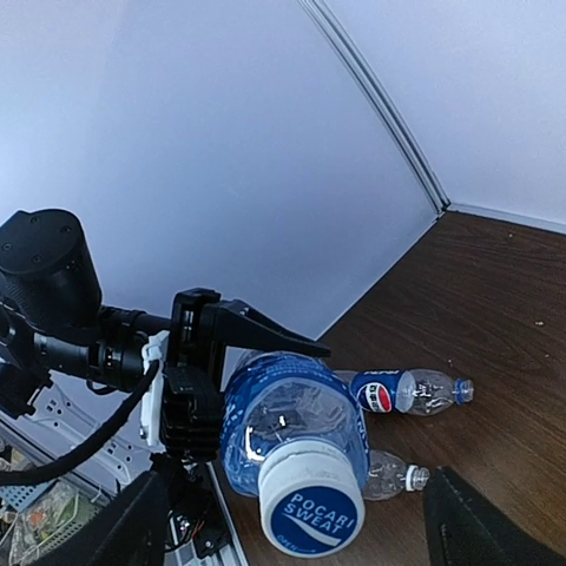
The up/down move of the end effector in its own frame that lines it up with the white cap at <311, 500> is 7 millimeters down.
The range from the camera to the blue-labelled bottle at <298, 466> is 104 millimeters.
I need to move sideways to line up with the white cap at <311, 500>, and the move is 4 millimeters to the right.
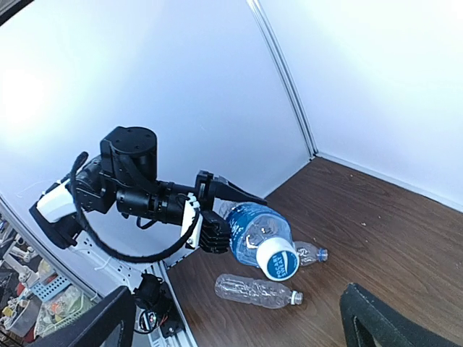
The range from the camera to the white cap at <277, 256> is 177 millimeters.
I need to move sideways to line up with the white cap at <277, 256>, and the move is 30 millimeters to the right.
